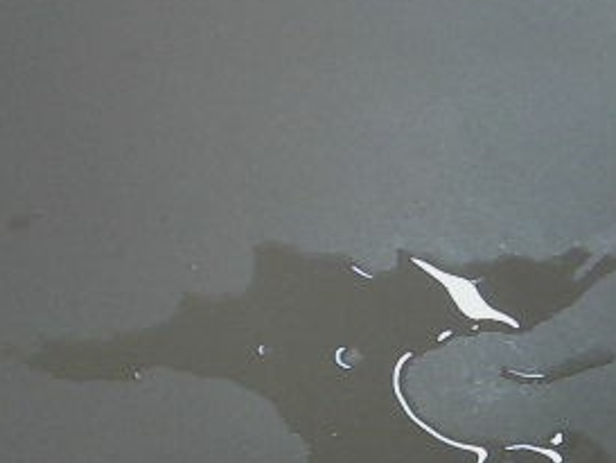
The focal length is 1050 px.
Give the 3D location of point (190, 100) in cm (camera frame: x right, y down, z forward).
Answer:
(-4.2, -4.7, 37.6)

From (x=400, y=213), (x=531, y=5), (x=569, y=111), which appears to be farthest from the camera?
(x=531, y=5)

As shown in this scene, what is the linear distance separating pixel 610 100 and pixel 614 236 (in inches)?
2.91

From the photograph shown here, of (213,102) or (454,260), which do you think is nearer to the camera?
(454,260)

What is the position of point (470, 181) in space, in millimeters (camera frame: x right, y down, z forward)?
(57, -17, 377)

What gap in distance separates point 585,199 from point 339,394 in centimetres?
13.2

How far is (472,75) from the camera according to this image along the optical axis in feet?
1.368

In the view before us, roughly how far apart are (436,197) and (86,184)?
120mm

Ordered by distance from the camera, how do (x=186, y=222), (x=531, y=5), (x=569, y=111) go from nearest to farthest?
1. (x=186, y=222)
2. (x=569, y=111)
3. (x=531, y=5)

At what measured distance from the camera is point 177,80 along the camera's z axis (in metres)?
0.381

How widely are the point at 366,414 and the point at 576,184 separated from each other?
135mm

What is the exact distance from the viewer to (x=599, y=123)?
1.357ft

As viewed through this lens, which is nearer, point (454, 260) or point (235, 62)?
point (454, 260)

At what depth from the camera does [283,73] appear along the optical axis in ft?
1.296

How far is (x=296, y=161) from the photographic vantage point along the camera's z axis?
0.366 metres

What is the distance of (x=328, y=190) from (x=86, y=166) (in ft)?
0.268

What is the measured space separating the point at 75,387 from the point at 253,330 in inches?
2.24

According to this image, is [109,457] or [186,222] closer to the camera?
[109,457]

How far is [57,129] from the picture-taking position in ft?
1.157

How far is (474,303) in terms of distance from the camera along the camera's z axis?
1.118 ft

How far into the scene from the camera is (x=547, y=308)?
346mm

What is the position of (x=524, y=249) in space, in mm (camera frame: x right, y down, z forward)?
(73, 6, 361)

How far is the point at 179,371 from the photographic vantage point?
300 mm
